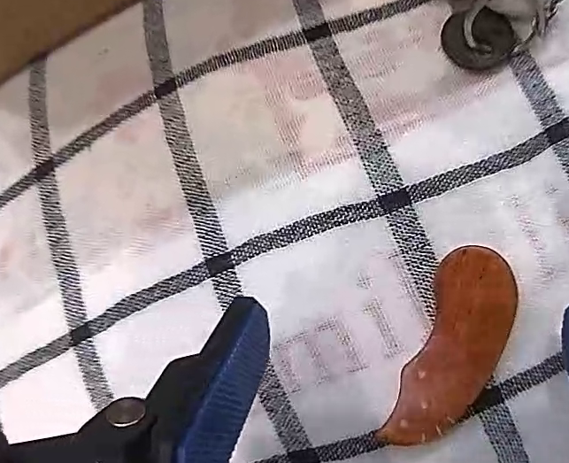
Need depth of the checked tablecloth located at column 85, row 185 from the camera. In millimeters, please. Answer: About 172 mm.
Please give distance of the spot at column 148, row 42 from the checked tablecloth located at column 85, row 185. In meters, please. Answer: 0.052 m or so.
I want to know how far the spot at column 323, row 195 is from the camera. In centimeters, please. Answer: The spot at column 323, row 195 sits about 15.2 cm away.
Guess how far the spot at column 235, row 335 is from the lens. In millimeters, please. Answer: Looks like 114 mm.
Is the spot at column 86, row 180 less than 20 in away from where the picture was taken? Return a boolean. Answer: True
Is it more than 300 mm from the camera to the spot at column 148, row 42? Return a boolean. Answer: False
